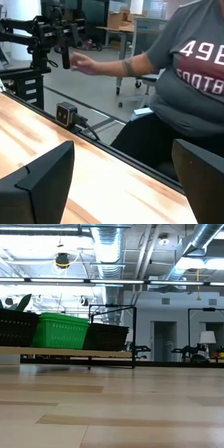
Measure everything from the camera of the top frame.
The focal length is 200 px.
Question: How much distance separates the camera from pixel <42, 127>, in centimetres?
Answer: 46.8 centimetres

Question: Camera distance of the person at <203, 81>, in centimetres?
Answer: 60.3 centimetres

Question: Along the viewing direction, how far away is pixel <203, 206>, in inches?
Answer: 3.1 inches

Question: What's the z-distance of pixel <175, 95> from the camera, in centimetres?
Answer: 67.1 centimetres

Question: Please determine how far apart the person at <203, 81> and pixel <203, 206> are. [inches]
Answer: 23.1 inches

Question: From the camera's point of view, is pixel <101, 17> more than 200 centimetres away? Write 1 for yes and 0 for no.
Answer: 1

